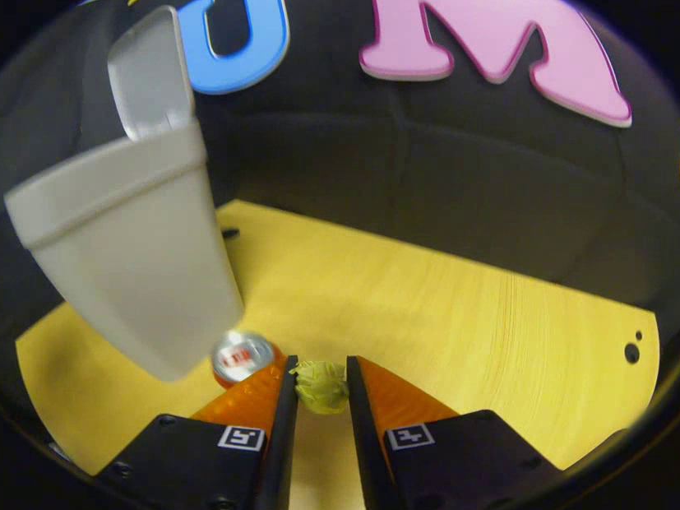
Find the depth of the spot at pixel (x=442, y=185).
37.4 cm from the camera.
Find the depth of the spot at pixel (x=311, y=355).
29.5 cm from the camera.
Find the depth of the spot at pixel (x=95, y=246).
12.1 cm from the camera.
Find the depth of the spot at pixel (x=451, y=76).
24.1 cm from the camera.
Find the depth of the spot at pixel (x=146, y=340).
18.6 cm from the camera.
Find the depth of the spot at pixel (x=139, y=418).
18.0 cm from the camera.
